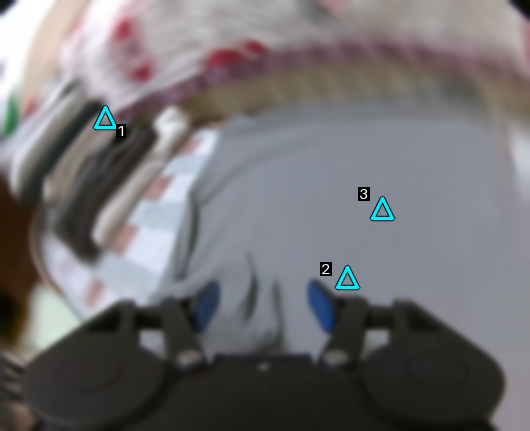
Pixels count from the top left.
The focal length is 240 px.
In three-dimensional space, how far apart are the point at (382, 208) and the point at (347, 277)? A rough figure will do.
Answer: 9cm
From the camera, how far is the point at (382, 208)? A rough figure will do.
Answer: 24cm
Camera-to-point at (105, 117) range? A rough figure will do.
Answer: 43cm
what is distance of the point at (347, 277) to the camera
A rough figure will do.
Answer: 22cm
